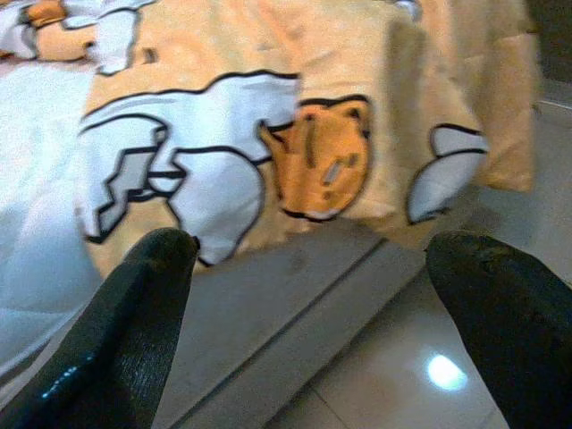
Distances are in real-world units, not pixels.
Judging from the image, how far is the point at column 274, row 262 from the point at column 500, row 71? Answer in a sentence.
The point at column 500, row 71 lies at a distance from the point at column 274, row 262 of about 0.356 metres.
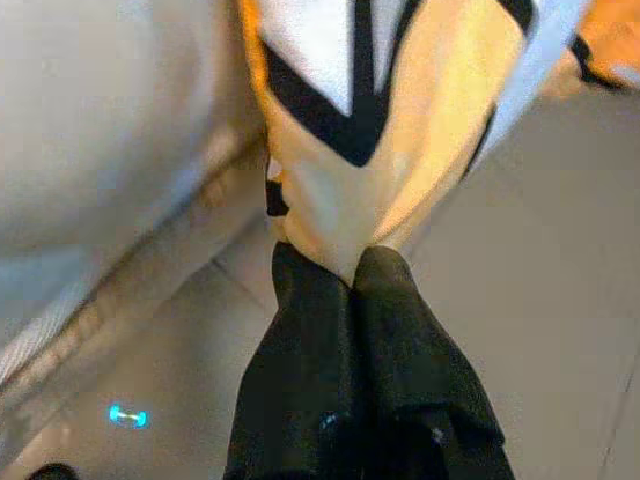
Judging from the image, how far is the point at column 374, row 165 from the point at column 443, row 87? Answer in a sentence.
The point at column 443, row 87 lies at a distance from the point at column 374, row 165 of about 0.032 metres.
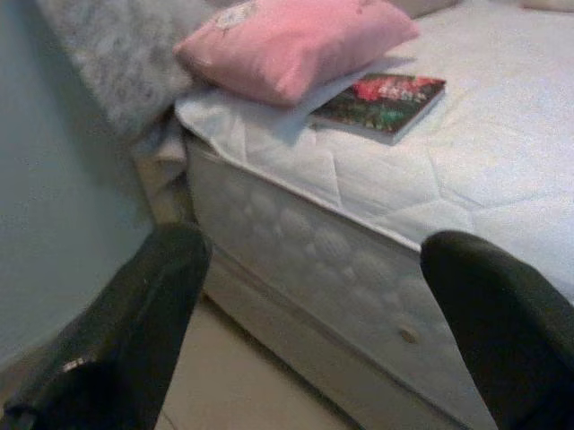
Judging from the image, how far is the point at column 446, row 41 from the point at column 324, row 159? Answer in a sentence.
The point at column 324, row 159 lies at a distance from the point at column 446, row 41 of about 0.554 metres.
